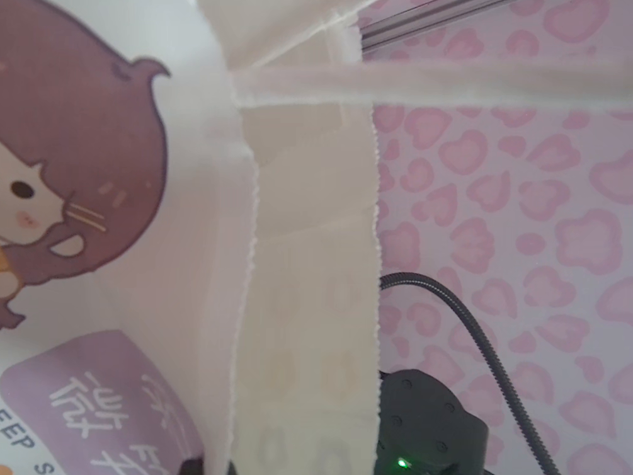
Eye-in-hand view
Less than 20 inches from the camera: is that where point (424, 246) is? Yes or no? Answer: no
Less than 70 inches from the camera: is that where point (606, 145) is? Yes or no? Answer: yes
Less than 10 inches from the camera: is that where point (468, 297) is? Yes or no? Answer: no
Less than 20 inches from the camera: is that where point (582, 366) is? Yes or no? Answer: no
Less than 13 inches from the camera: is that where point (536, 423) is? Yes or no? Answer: no
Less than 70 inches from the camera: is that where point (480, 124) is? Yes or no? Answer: yes
